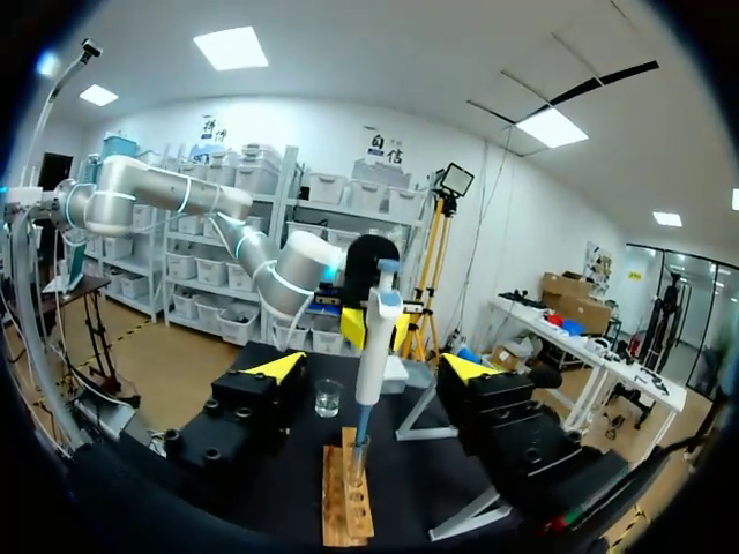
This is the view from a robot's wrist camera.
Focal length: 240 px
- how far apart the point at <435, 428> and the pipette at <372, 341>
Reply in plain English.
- Straight-line distance, the point at <435, 428> to the pipette at <372, 341>: 487 millimeters.
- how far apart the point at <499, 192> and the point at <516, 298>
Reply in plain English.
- Straight-line distance, the point at <499, 192> to the point at <516, 298>: 1313 millimeters.
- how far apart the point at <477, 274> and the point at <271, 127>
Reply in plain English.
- Straight-line distance, the point at <477, 274> to the point at <271, 127>: 2855 millimeters.
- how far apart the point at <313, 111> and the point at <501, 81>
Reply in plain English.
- Straight-line distance, the point at <313, 111> to the point at <501, 81>: 1876 millimeters.
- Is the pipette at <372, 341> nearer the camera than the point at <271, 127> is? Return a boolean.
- True
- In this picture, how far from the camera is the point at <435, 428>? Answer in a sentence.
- The camera is separated from the point at <435, 428> by 506 millimeters.
